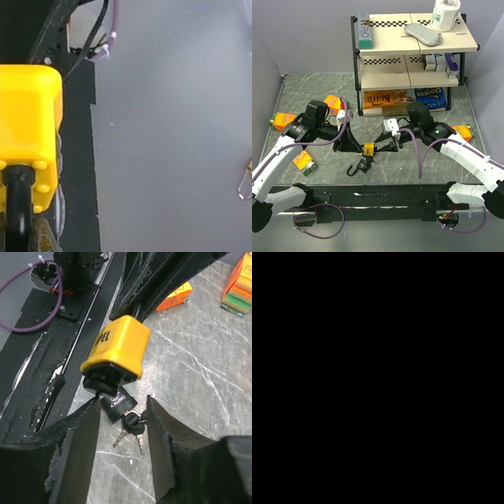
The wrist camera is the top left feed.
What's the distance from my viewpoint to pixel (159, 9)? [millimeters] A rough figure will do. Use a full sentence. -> From the lens, pixel (159, 9) is about 732 millimeters away.
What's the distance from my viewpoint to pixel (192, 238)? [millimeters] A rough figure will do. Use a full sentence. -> From the lens, pixel (192, 238) is about 549 millimeters away.
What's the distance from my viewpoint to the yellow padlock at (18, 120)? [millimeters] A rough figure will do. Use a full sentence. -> From the lens, the yellow padlock at (18, 120) is about 128 millimeters away.
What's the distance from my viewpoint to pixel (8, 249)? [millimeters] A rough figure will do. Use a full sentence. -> From the lens, pixel (8, 249) is about 103 millimeters away.
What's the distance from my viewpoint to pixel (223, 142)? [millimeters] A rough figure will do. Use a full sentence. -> From the lens, pixel (223, 142) is about 681 millimeters away.
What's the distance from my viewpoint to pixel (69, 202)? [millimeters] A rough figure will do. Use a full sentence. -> From the lens, pixel (69, 202) is about 456 millimeters away.
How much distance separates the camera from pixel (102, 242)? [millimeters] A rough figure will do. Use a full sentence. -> From the viewpoint of this photo, pixel (102, 242) is 460 millimeters away.
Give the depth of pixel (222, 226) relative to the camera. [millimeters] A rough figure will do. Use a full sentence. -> The z-distance from the camera to pixel (222, 226) is 596 millimeters.
